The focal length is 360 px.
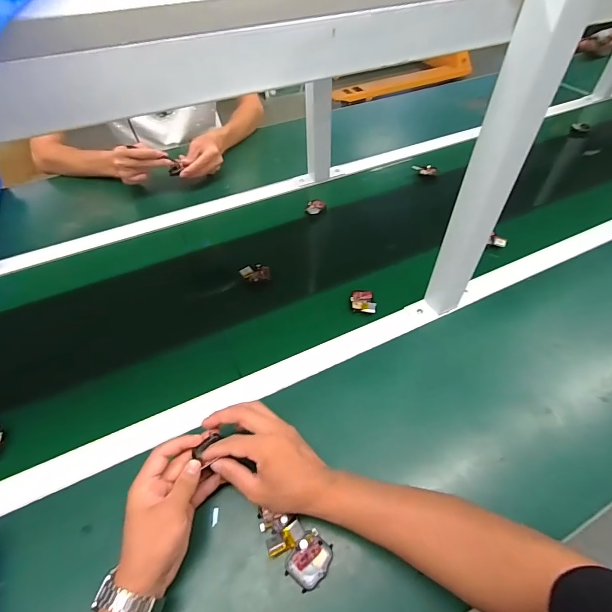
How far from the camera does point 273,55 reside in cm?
25.1

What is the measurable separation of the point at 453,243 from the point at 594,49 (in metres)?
1.232

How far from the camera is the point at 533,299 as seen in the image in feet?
1.942

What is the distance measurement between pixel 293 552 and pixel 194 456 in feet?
0.468

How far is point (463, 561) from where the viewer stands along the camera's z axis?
315mm

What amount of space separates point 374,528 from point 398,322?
29.7 centimetres

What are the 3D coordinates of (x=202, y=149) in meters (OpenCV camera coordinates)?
(-0.224, -0.341, 0.783)

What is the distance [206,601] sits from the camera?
0.354 meters

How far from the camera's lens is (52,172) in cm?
85.2

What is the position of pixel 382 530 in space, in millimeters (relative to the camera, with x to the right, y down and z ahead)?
(73, 211, 341)

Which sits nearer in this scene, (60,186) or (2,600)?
(2,600)

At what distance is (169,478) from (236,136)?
2.514 ft

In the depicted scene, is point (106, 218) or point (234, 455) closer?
point (234, 455)

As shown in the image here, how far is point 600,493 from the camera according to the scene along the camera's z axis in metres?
0.407

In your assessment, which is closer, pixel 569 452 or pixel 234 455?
pixel 234 455

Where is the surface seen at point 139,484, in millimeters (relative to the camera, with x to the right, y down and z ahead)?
(-166, 177, 365)

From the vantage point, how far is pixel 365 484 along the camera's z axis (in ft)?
1.201

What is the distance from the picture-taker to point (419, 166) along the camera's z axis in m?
0.803

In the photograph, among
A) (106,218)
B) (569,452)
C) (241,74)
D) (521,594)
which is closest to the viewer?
(241,74)

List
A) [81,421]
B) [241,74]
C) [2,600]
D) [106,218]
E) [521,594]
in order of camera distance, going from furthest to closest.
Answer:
[106,218] > [81,421] > [2,600] > [521,594] > [241,74]

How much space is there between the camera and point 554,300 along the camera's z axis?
0.585 metres

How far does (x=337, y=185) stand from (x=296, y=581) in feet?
2.455

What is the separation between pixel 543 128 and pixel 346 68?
130.3cm
